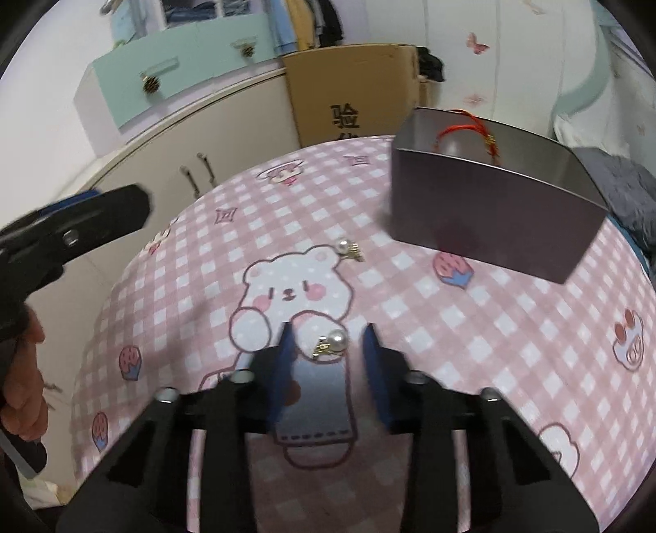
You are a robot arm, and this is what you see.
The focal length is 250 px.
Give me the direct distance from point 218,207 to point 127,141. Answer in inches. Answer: 22.5 inches
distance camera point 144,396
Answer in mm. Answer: 115 millimeters
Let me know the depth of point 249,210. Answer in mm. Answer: 217 millimeters
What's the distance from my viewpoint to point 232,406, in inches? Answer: 2.5 inches
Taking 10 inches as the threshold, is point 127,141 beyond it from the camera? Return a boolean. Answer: True
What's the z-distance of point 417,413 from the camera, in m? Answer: 0.063 meters
